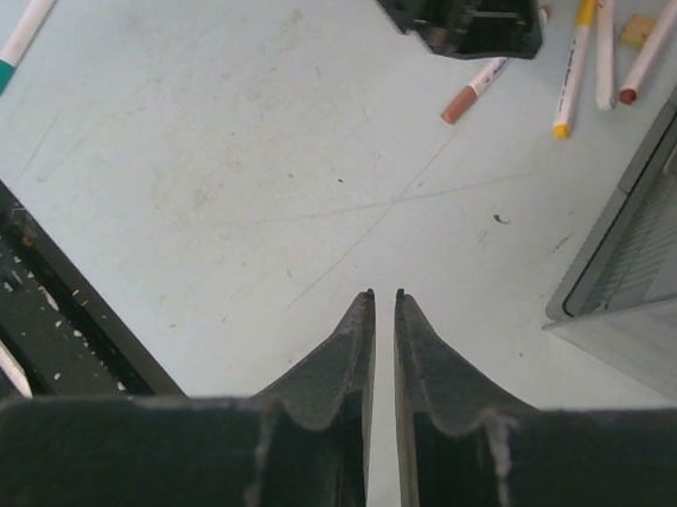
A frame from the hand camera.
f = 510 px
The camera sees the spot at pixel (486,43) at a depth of 0.266 m.
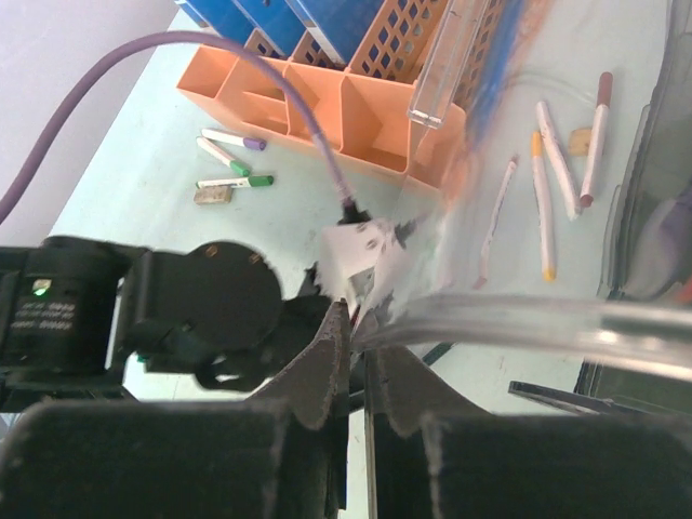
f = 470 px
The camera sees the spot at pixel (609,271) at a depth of 0.354 m.
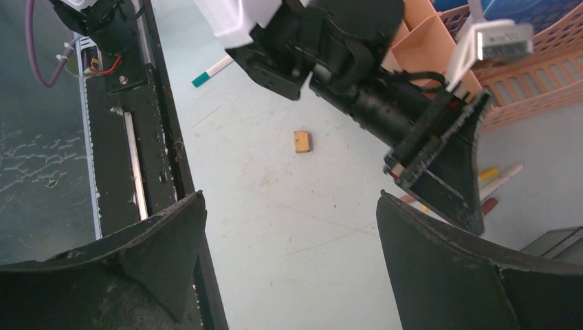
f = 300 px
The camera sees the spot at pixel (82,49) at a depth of 0.542 m.
